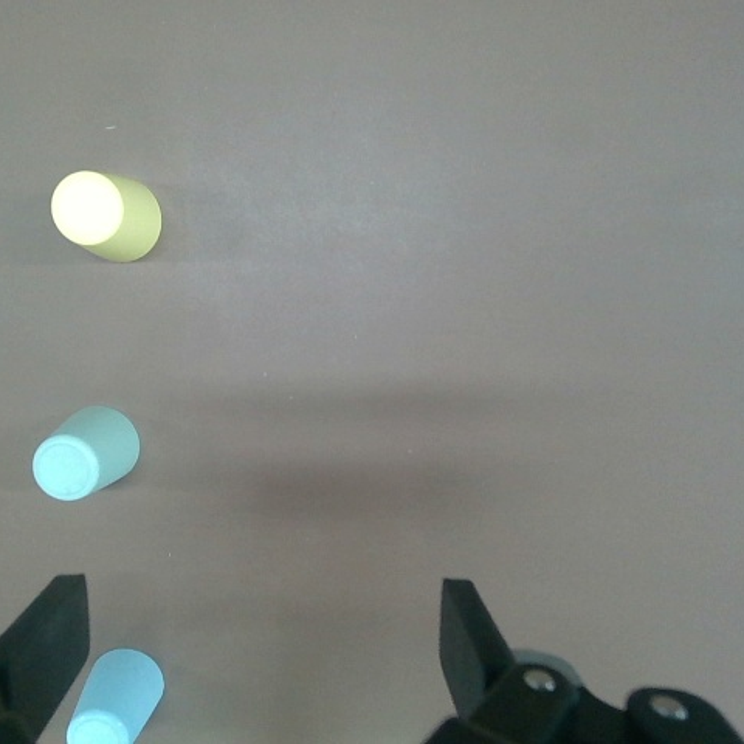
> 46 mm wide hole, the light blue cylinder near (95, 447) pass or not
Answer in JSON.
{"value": false}
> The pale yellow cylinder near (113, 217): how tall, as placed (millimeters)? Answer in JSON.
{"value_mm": 90}
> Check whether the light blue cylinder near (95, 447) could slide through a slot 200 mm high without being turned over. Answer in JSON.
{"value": true}
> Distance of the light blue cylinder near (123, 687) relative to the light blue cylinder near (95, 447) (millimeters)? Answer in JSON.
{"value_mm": 241}
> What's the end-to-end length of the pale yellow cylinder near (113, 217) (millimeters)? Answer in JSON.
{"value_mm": 98}
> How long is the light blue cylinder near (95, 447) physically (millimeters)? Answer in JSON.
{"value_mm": 98}
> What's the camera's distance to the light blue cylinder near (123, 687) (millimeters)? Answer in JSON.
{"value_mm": 558}
